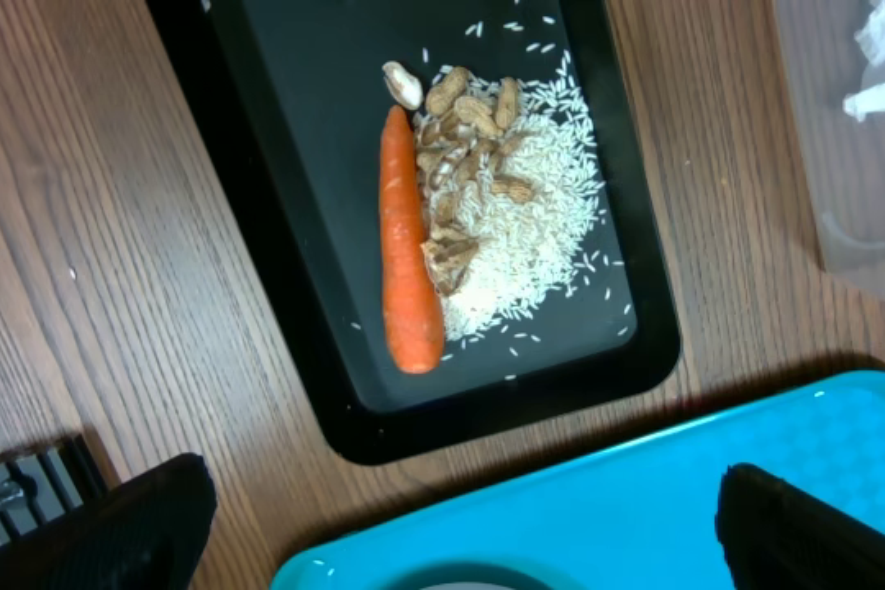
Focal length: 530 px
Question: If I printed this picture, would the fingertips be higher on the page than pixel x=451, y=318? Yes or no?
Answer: No.

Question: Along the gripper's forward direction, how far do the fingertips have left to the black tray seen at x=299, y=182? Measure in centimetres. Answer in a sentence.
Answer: Only counting the approach direction, the black tray seen at x=299, y=182 is forward of the fingertip plane by 20.8 cm.

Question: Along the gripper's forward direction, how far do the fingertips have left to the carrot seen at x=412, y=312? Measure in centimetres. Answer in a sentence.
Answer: Only counting the approach direction, the carrot seen at x=412, y=312 is forward of the fingertip plane by 16.6 cm.

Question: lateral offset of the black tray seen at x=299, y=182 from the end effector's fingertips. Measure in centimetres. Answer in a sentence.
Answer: To be in line with the black tray seen at x=299, y=182, the fingertips should slide 8.9 cm left.

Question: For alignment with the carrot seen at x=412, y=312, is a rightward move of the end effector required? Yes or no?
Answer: No

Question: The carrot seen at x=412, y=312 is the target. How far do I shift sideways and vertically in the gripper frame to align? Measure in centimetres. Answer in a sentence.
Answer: To center the carrot seen at x=412, y=312 on the tool axis, the gripper moves 2.8 cm left and 5.3 cm down.

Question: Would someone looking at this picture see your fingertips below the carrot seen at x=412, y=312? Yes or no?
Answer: Yes.

